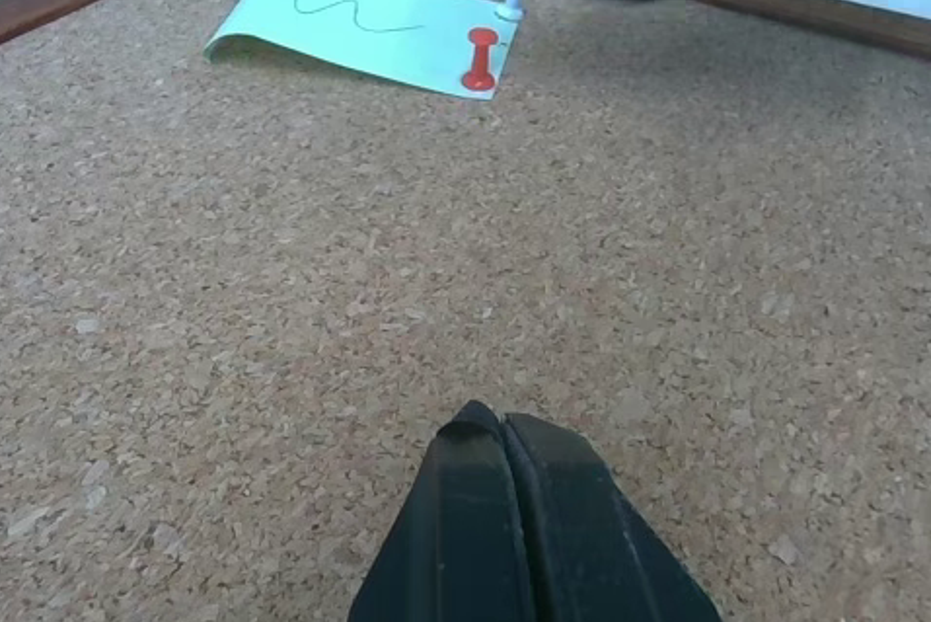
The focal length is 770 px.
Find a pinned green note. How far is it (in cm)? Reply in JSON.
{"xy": [316, 4], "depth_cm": 19.2}
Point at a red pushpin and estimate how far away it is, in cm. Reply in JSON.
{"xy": [478, 78], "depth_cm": 17.9}
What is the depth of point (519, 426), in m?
0.095
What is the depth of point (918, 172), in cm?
15.6
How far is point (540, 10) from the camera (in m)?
0.205
